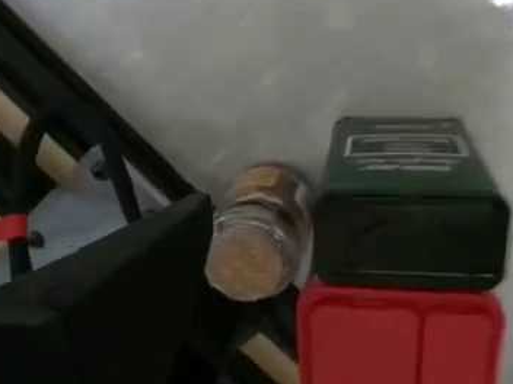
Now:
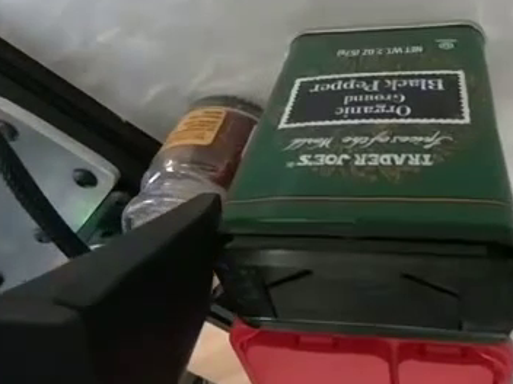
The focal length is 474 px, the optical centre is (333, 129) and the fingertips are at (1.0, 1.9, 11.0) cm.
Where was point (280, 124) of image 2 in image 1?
[345, 154]
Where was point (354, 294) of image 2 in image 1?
[407, 240]
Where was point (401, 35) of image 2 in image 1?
[414, 120]
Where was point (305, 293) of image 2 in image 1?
[375, 240]
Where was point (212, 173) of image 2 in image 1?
[277, 205]
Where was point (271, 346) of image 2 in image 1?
[333, 306]
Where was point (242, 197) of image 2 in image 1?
[334, 181]
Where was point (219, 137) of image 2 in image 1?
[278, 182]
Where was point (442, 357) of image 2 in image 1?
[457, 309]
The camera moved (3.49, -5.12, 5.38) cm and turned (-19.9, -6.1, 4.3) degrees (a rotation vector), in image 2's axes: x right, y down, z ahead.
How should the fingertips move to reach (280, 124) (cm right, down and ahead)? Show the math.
Match in image 1: (345, 154)
Lens distortion: small
Corrected for the turn = (345, 154) rotated by (19.9, 6.1, -4.3) degrees = (393, -18)
Disparity in y = -18 - 124 = -142 px
Pixels from centre = -18 - 129 = -147 px
Depth = (focal length × move down - pixels from centre × move ahead) / disparity = (474 × (-5.12) - (-147) × 5.38) / (-142) = (-2426.88 - (-790.86)) / (-142) = -1636.02 / (-142) = 11.5 cm
Right of the camera = (x - centre x) × depth / focal length = (280 - 333) × 11.5 / 474 = -1.3 cm
Down from the camera = (y - centre y) × depth / focal length = (124 - 129) × 11.5 / 474 = -0.1 cm
Offset = (right, down, depth) - fingertips = (-1.3, -0.1, 11.5) - (1.0, 1.9, 11.0) = (-2.3, -2.0, 0.5) cm
If I closed now, would that point be between the fingertips? maybe
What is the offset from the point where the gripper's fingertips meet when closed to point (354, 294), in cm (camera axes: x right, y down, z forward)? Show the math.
Match in image 1: (407, 240)
Lens distortion: small
Corrected for the turn = (407, 240) rotated by (19.9, 6.1, -4.3) degrees = (460, 66)
Disparity in y = 66 - 294 = -228 px
Pixels from centre = 66 - 129 = -63 px
Depth = (focal length × move down - pixels from centre × move ahead) / disparity = (474 × (-5.12) - (-63) × 5.38) / (-228) = (-2426.88 - (-338.94)) / (-228) = -2087.94 / (-228) = 9.2 cm
Right of the camera = (x - centre x) × depth / focal length = (354 - 333) × 9.2 / 474 = 0.4 cm
Down from the camera = (y - centre y) × depth / focal length = (294 - 129) × 9.2 / 474 = 3.2 cm
Offset = (right, down, depth) - fingertips = (0.4, 3.2, 9.2) - (1.0, 1.9, 11.0) = (-0.6, 1.3, -1.8) cm
If I closed now, would that point be between the fingertips? yes
